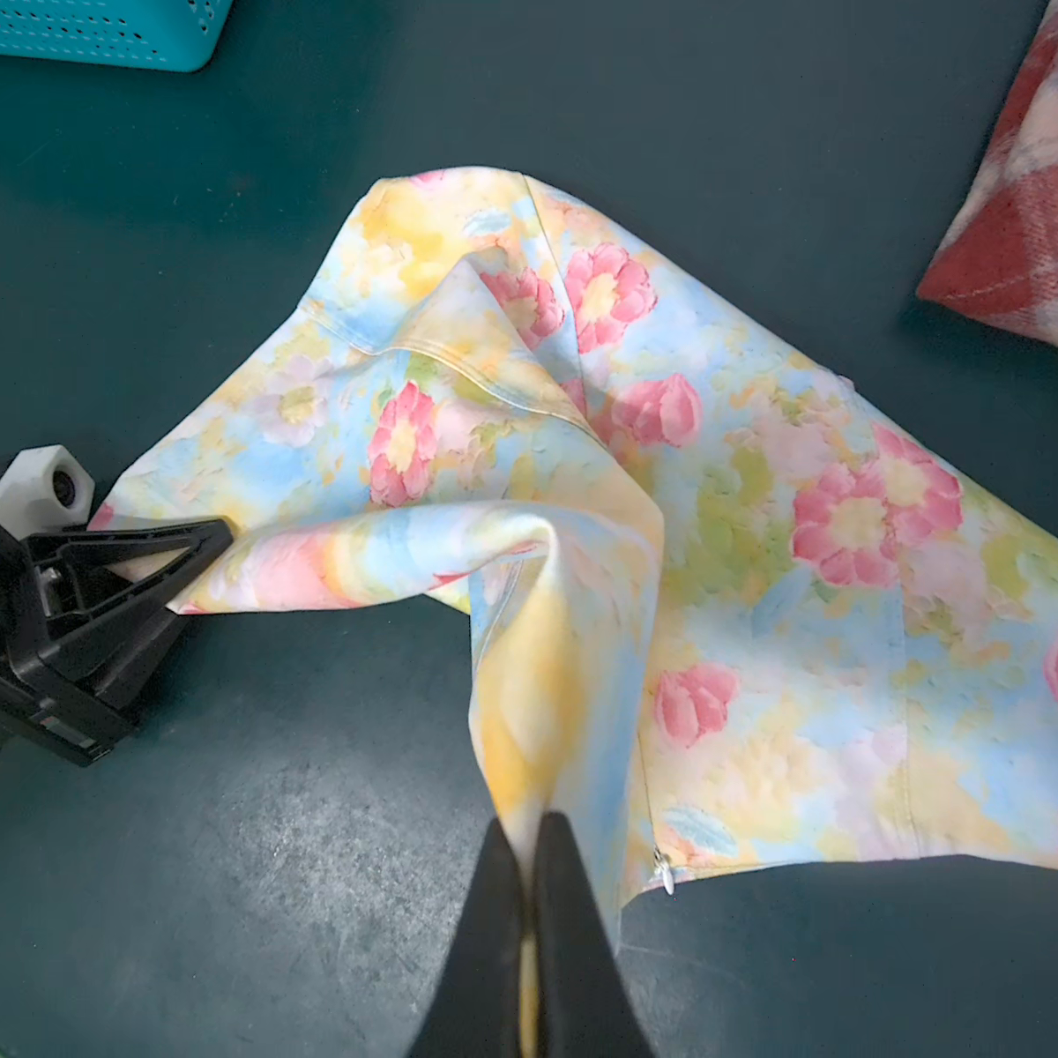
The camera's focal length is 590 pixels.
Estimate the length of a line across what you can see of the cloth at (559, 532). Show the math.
True size ≈ 37.4 cm
Edge pixels: (279, 328), (1007, 860)
Size in pixels = √((1007 - 279)² + (860 - 328)²) = 902 px
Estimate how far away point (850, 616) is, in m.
0.222
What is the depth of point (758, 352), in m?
0.250
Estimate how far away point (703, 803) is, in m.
0.223
